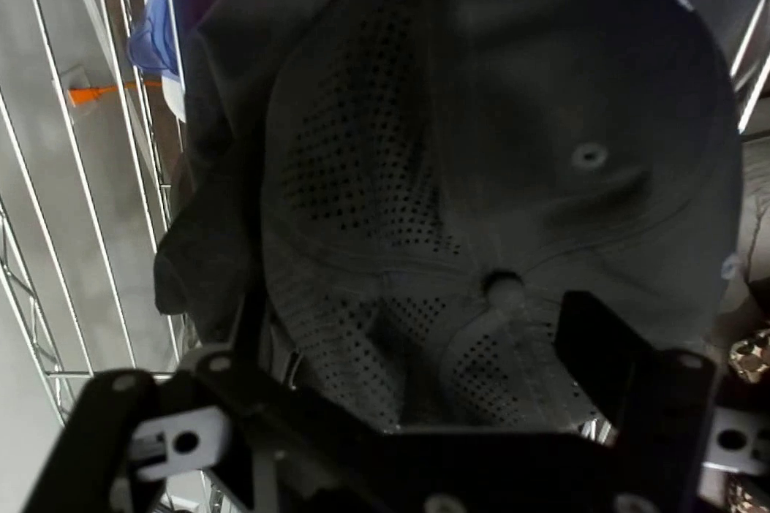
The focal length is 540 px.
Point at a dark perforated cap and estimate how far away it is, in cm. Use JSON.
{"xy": [504, 143], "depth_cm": 15.6}
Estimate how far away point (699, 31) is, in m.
0.149
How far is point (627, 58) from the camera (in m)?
0.147
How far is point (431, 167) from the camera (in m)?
0.163
